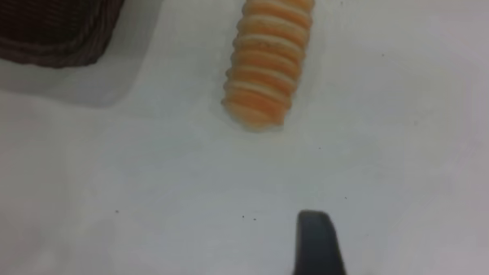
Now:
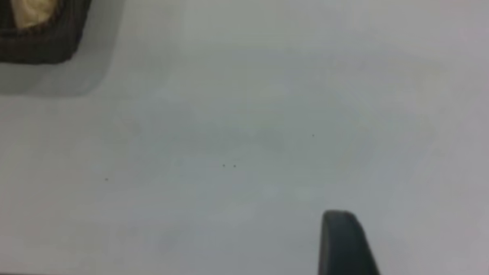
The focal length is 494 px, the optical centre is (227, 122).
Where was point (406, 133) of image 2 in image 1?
[450, 211]
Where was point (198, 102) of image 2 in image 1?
[228, 135]
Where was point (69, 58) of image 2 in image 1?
[95, 62]
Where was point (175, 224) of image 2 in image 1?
[184, 273]
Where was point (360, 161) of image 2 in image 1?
[393, 235]
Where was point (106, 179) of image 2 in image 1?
[119, 209]
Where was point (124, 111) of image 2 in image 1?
[146, 132]
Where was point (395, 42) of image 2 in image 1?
[458, 99]
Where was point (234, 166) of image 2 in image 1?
[256, 217]
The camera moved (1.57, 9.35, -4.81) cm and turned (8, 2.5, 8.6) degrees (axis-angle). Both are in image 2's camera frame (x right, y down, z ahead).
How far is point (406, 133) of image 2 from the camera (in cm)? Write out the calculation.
In image 1: (450, 211)
Lens distortion: small
Corrected for the turn = (450, 211) rotated by (-8, -2.5, -8.6) degrees = (447, 248)
Disparity in y = 248 - 133 = 115 px
Pixels from centre = 248 - 122 = 126 px
Depth = (focal length × move down - pixels from centre × move ahead) / disparity = (494 × 9.35 - 126 × (-4.81)) / 115 = (4618.9 - (-606.06)) / 115 = 5224.96 / 115 = 45.4 cm
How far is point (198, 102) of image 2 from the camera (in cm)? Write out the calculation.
In image 1: (228, 135)
Lens distortion: small
Corrected for the turn = (228, 135) rotated by (-8, -2.5, -8.6) degrees = (214, 206)
Disparity in y = 206 - 102 = 104 px
Pixels from centre = 206 - 122 = 84 px
Depth = (focal length × move down - pixels from centre × move ahead) / disparity = (494 × 9.35 - 84 × (-4.81)) / 104 = (4618.9 - (-404.04)) / 104 = 5022.94 / 104 = 48.3 cm
